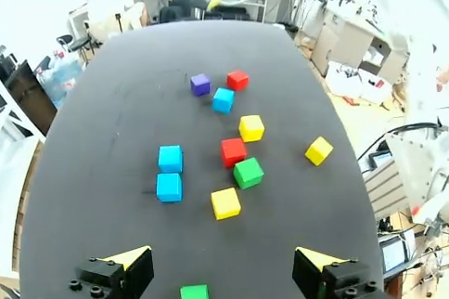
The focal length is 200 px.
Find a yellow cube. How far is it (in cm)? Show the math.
Location: (224, 200)
Endpoints: (222, 189), (229, 217)
Apparent size = sqrt((229 - 222)**2 + (217 - 189)**2) = 29 px
Actual size ~ 3.6 cm
Distance = focal length * actual size / apparent size = 200 * 3.6 / 29 = 24.8 cm
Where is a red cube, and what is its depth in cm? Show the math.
Location: (233, 147)
Endpoints: (232, 138), (235, 163)
Apparent size = sqrt((235 - 232)**2 + (163 - 138)**2) = 25 px
Actual size ~ 3.8 cm
Distance = focal length * actual size / apparent size = 200 * 3.8 / 25 = 30.4 cm
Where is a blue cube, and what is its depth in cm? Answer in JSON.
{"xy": [169, 184], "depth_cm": 25.7}
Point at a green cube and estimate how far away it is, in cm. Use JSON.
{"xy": [193, 295], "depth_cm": 20.0}
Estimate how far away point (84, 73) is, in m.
0.417
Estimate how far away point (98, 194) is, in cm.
27.3
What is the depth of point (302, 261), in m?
0.093
